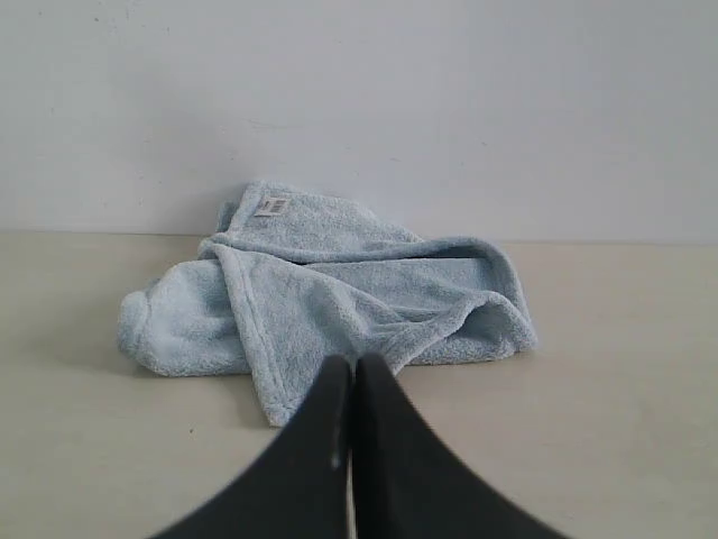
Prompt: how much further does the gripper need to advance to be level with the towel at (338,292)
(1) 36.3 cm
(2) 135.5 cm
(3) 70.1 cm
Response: (1) 36.3 cm

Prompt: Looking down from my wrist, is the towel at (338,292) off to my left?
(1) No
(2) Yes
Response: (2) Yes

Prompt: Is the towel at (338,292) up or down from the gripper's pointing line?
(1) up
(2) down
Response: (2) down

